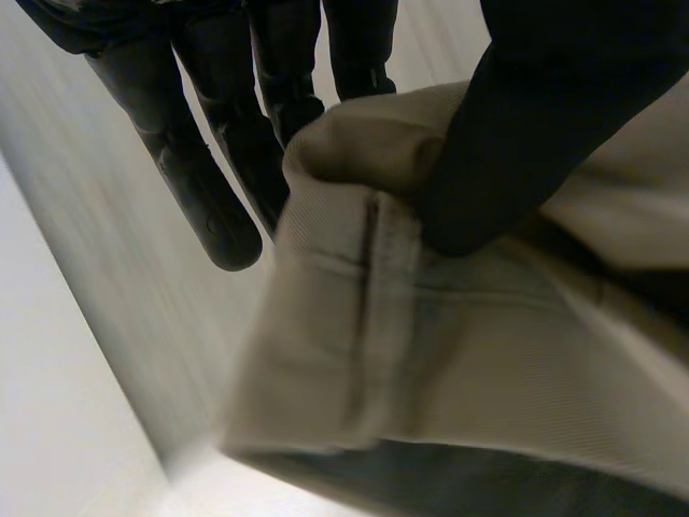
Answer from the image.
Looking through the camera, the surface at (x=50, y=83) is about 53.6 cm away.
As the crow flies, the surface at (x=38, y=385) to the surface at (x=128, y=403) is 12.8 cm.
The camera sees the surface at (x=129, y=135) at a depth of 54.6 cm.
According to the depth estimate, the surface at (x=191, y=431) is 59.7 cm from the camera.
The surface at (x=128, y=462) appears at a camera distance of 55.1 cm.
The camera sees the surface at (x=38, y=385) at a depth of 48.0 cm.
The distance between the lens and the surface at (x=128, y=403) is 58.3 cm.
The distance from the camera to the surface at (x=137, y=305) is 57.3 cm.
